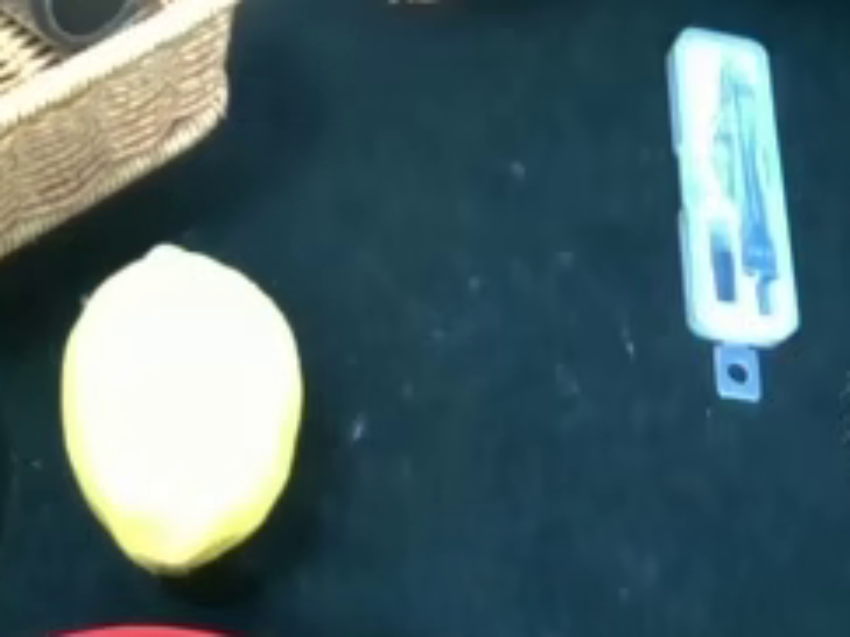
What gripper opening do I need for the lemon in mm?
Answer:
The lemon: about 66 mm.
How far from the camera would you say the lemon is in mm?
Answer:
It's 287 mm away.
